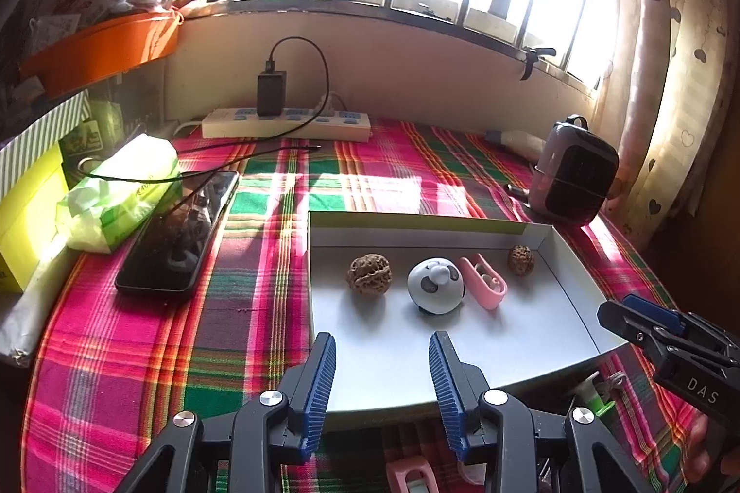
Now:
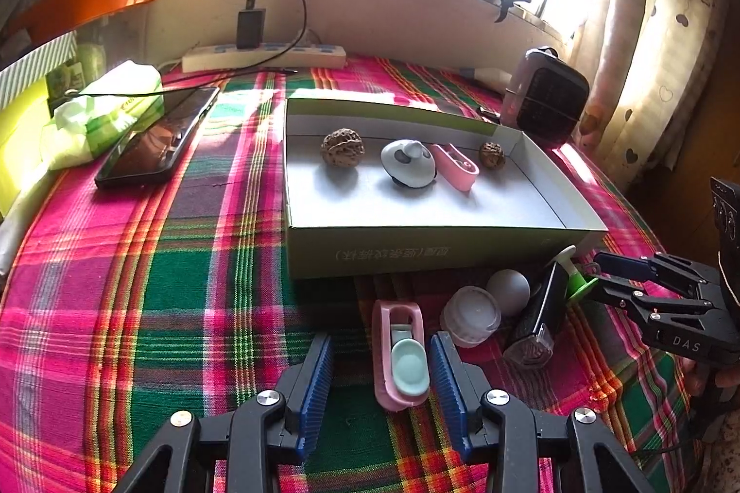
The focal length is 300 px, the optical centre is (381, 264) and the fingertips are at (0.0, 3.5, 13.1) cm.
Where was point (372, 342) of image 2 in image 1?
out of view
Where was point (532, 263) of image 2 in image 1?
[552, 389]
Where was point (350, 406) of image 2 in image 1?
out of view
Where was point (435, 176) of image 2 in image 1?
[462, 296]
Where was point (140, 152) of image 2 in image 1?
[160, 260]
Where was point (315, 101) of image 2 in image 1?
[339, 214]
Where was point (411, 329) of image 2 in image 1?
[430, 487]
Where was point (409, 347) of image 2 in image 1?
out of view
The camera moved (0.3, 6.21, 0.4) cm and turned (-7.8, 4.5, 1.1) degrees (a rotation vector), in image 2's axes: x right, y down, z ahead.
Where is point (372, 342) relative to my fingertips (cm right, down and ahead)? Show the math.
In image 1: out of view, so can't triangulate
Estimated depth ≈ 13.4 cm
Right of the camera = (x − centre x) × depth / focal length = (372 − 381) × 13.4 / 300 = -0.4 cm
Down from the camera = (y − centre y) × depth / focal length = (342 − 264) × 13.4 / 300 = 3.5 cm
Offset = (right, down, depth) − fingertips = (-0.4, 3.5, 13.4) − (0.0, 3.5, 13.1) = (-0.4, 0.0, 0.3) cm
Between the fingers? yes
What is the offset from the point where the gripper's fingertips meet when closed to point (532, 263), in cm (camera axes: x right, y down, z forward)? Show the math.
In image 1: (552, 389)
Lens distortion: too large to triangulate
Estimated depth ≈ 19.6 cm
Right of the camera ≈ 10.8 cm
Down from the camera ≈ 0.0 cm
Offset = (right, down, depth) − fingertips = (10.8, 0.0, 19.6) − (0.0, 3.5, 13.1) = (10.8, -3.5, 6.5) cm
Between the fingers? no
